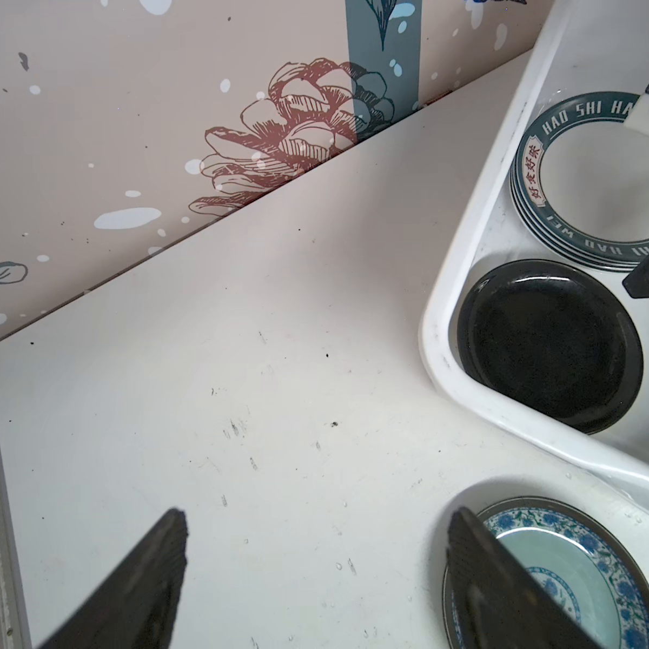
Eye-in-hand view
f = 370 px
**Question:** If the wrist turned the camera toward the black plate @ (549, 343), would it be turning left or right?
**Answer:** Right

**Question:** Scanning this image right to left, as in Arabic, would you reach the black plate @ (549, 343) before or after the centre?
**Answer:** Before

